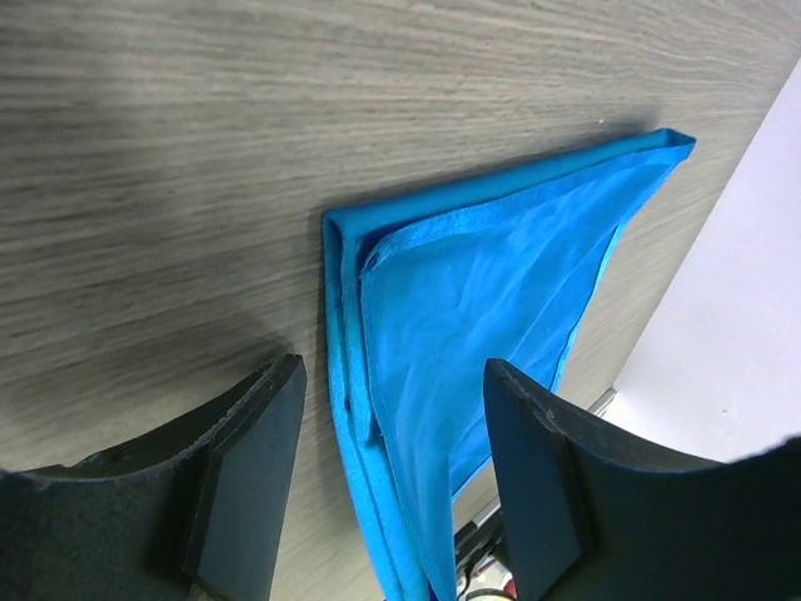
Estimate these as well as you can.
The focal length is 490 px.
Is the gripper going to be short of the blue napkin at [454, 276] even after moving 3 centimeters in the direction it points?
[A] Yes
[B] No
[A]
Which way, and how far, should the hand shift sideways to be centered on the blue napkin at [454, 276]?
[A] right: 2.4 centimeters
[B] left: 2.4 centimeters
[A]
